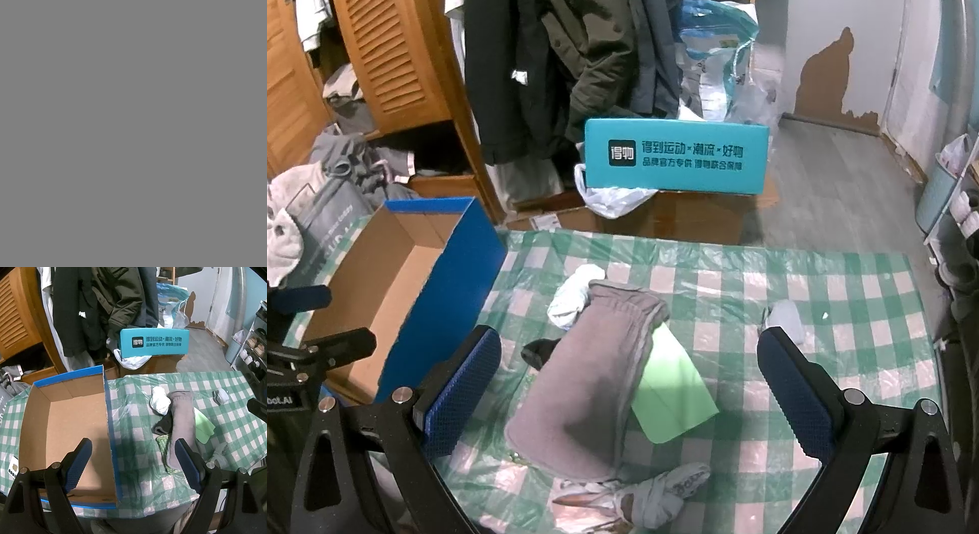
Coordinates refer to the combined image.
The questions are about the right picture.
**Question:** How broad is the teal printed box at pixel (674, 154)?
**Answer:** Approximately 13.5 centimetres.

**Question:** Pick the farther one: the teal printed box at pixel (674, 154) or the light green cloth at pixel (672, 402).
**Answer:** The teal printed box is further.

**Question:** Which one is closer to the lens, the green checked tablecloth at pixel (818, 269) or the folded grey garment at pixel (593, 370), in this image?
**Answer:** Going with the folded grey garment.

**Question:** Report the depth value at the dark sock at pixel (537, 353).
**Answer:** Maybe 29.9 centimetres.

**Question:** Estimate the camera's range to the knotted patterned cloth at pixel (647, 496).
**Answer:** Somewhere near 19.2 centimetres.

